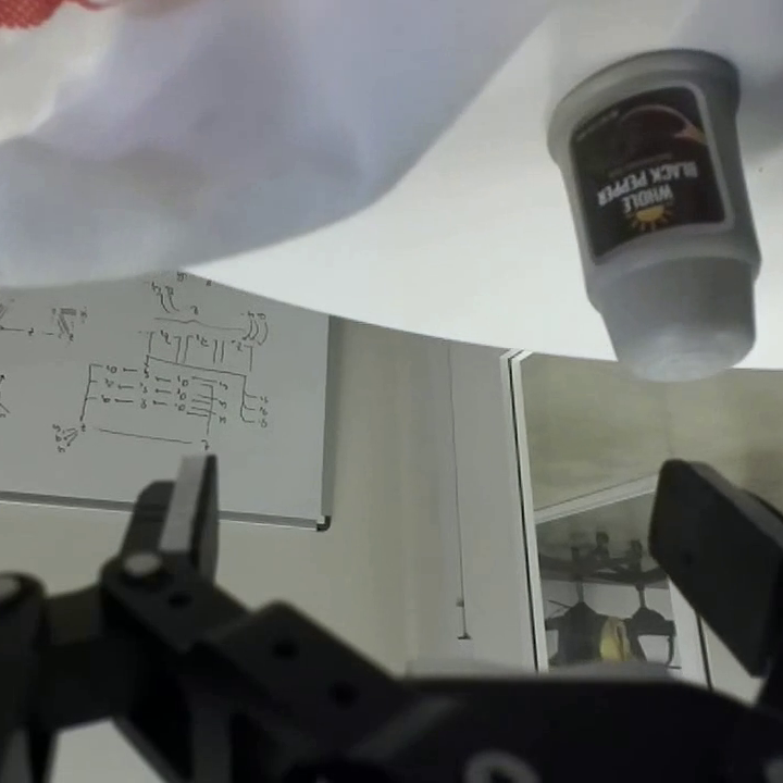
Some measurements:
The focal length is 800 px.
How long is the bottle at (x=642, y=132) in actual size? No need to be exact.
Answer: 3 inches
